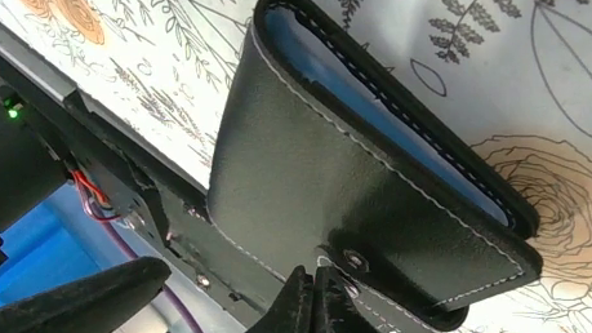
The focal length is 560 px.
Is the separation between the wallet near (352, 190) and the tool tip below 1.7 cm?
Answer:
no
